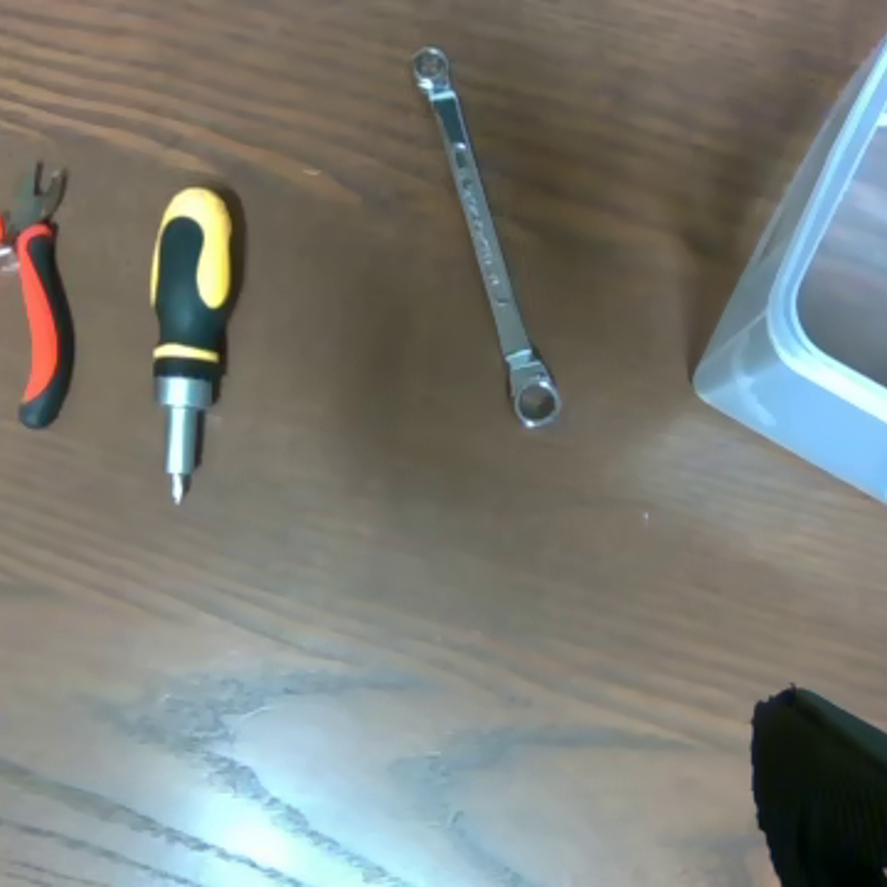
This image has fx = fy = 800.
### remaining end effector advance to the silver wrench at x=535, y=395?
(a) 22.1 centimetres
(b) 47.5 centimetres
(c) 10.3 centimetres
(a)

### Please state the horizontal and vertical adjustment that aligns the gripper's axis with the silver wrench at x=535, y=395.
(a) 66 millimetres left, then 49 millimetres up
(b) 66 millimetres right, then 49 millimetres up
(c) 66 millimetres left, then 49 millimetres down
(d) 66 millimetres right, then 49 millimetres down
(d)

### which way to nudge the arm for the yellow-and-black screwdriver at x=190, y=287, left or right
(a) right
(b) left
(b)

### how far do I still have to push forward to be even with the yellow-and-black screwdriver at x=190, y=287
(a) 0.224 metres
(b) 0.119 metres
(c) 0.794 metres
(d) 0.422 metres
(a)

